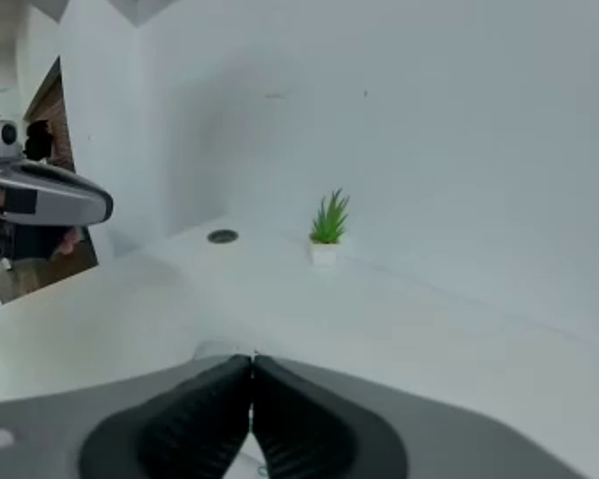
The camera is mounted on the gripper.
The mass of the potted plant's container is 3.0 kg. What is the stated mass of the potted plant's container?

3.0 kg

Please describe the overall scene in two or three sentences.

A small green plant in a white pot stands on a white tabletop near a plain white wall, with a dark round fitting in the surface to its left. The dark fingers of a gripper are visible at the bottom of the view. At the left edge, part of a grey and white device can be seen, with a brown area beyond it.

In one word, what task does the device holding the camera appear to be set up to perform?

Grasping

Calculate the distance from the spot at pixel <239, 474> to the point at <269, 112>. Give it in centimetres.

54.4 cm.

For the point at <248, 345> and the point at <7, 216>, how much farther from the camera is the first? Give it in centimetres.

19.2 cm.

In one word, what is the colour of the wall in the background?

White

